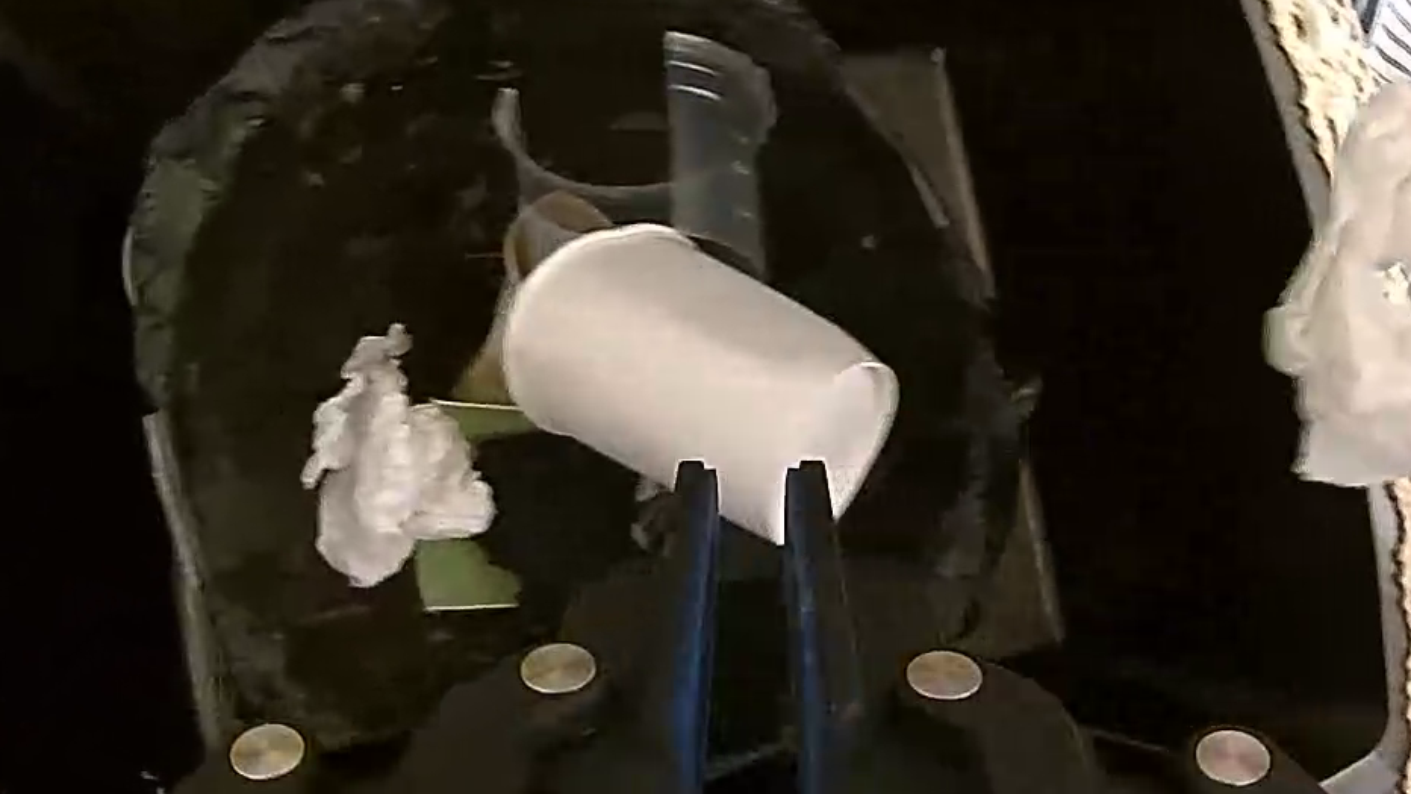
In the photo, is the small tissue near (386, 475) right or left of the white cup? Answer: left
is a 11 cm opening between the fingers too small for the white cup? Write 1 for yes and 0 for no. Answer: 0
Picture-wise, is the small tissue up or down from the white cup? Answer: down
